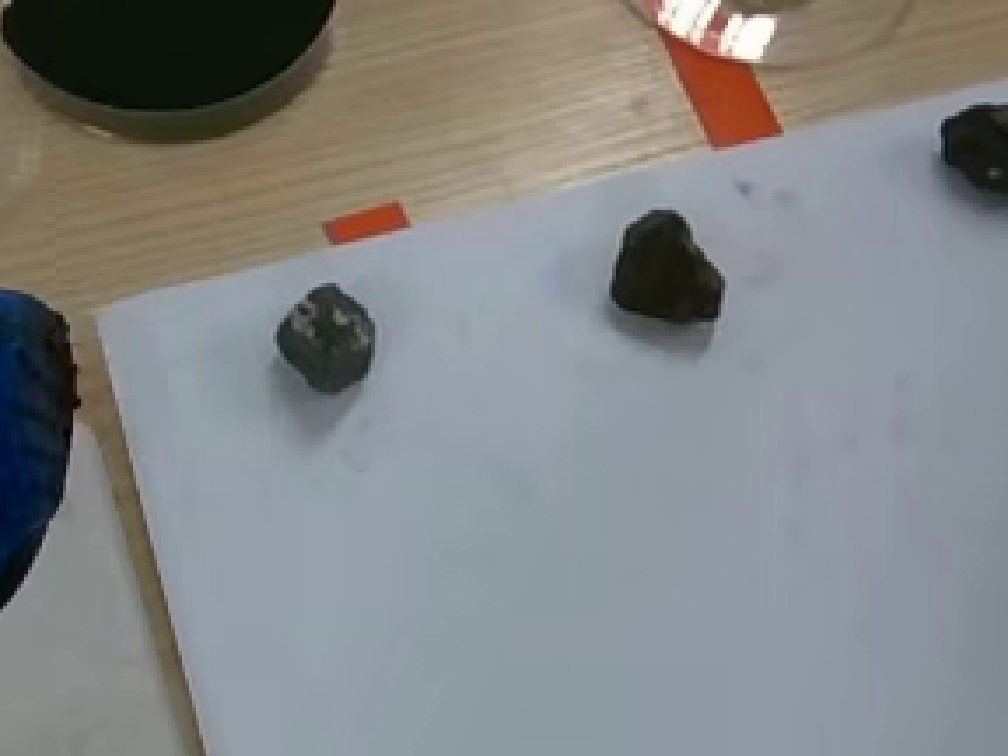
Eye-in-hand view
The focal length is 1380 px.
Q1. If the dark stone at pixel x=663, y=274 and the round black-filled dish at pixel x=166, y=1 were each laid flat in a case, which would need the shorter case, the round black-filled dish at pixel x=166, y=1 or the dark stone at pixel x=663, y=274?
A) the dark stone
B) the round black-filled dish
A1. A

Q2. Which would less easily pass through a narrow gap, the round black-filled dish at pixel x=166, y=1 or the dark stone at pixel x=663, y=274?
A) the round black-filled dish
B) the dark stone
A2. A

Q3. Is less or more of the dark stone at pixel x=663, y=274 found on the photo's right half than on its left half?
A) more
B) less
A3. A

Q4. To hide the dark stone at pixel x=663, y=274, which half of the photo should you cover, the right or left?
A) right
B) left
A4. A

